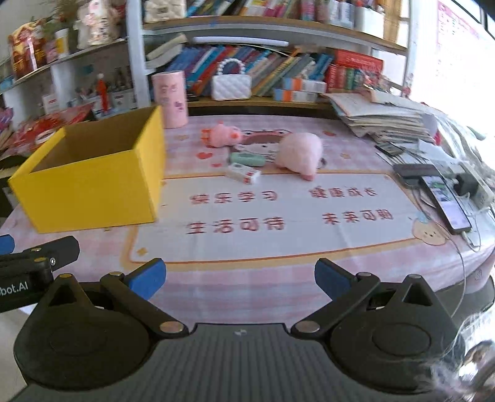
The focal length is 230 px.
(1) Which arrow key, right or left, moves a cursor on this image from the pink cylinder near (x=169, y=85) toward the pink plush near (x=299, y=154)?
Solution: right
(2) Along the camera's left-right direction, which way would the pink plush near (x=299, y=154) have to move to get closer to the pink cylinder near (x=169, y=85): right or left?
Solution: left
